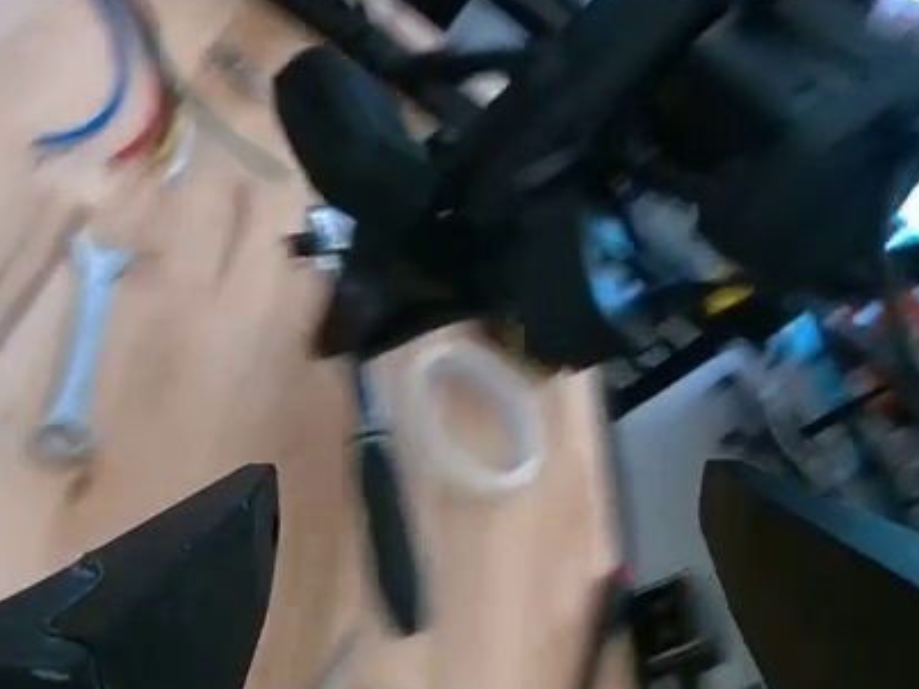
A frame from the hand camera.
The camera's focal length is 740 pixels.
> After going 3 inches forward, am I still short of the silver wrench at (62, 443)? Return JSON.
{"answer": true}
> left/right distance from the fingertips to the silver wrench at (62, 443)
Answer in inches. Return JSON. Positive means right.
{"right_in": -6.0}
